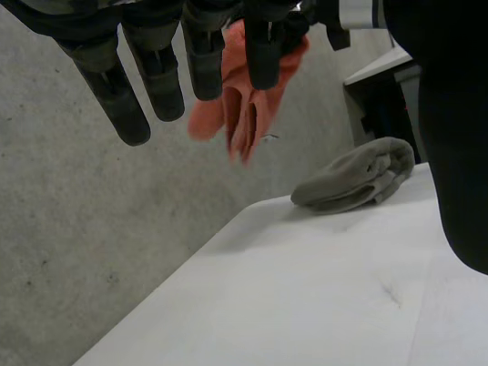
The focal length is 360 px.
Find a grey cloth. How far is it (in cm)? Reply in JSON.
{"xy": [370, 173], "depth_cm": 61.4}
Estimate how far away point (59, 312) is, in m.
0.59
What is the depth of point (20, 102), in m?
0.59
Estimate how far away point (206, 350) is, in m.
0.46
